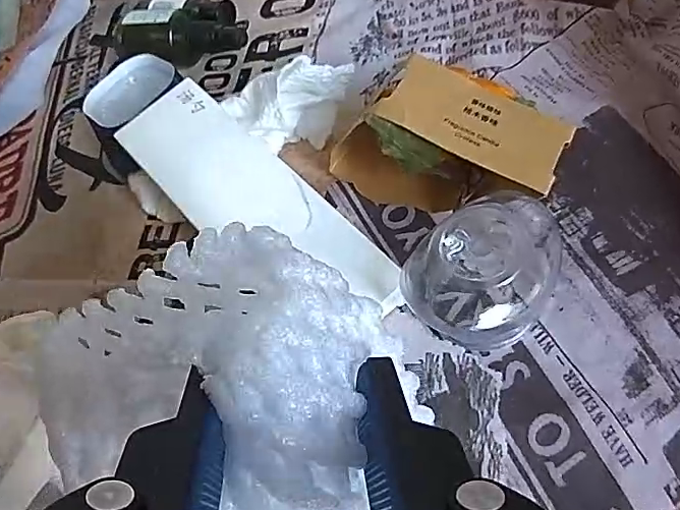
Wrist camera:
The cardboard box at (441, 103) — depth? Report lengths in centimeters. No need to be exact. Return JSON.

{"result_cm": 24}

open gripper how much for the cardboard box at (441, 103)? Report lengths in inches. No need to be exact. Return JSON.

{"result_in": 3}

